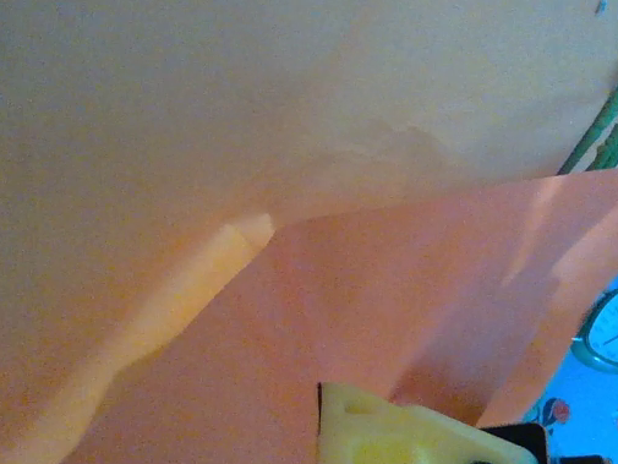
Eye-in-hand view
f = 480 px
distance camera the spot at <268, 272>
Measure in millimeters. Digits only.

130

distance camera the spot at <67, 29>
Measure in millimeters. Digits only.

70

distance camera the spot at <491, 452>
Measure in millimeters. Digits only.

65

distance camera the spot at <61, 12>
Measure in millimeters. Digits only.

69

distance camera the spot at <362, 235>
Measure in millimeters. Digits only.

151

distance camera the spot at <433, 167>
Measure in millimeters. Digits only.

171

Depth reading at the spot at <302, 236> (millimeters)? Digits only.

137

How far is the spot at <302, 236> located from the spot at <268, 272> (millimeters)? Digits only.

15

